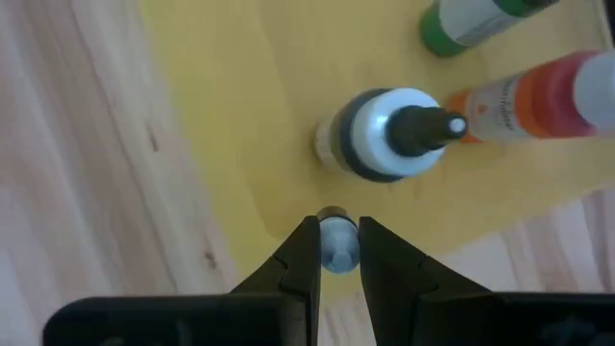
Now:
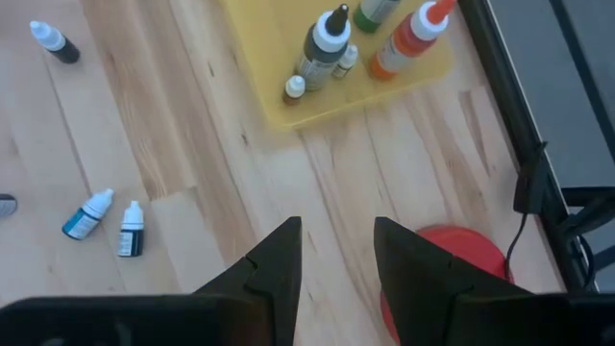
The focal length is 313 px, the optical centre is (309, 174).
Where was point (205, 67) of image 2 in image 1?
[142, 133]
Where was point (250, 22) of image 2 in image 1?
[225, 46]
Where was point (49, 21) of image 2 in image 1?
out of view
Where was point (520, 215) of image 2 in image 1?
out of view
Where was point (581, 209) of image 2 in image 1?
out of view
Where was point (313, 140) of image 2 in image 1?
hidden
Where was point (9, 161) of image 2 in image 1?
out of view
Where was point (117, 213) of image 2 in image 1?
out of view
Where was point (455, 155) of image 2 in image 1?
[560, 277]
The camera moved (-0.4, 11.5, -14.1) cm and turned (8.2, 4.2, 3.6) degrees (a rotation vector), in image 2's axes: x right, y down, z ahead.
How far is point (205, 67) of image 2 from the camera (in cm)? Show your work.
Match in image 1: (142, 133)
Lens distortion: small
With the camera's turn undone = (142, 133) rotated by (-8.2, -4.2, -3.6) degrees = (111, 189)
Shift in y = 189 - 67 = 122 px
Pixels from centre = 189 - 174 = 15 px
Depth = (focal length × move down - pixels from centre × move ahead) / shift = (313 × 11.5 - 15 × (-14.1)) / 122 = (3599.5 - (-211.5)) / 122 = 3811 / 122 = 31.2 cm
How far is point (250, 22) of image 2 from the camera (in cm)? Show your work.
Match in image 1: (225, 46)
Lens distortion: small
With the camera's turn undone = (225, 46) rotated by (-8.2, -4.2, -3.6) degrees = (198, 99)
Shift in y = 99 - 22 = 77 px
Pixels from centre = 99 - 174 = -75 px
Depth = (focal length × move down - pixels from centre × move ahead) / shift = (313 × 11.5 - (-75) × (-14.1)) / 77 = (3599.5 - 1057.5) / 77 = 2542 / 77 = 33.0 cm
